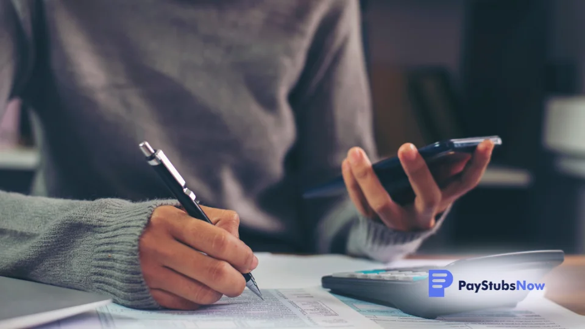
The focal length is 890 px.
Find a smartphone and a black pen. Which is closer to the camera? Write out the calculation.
Smartphone: at (398, 174), depth: about 68.0 cm
Black pen: at (183, 194), depth: about 56.9 cm
Depths: 56.9 < 68.0
Closer to the camera: black pen
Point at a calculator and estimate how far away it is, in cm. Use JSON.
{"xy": [451, 283], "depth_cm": 58.6}
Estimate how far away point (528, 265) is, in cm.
60.3
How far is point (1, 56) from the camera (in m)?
0.826
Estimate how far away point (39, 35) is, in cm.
89.5
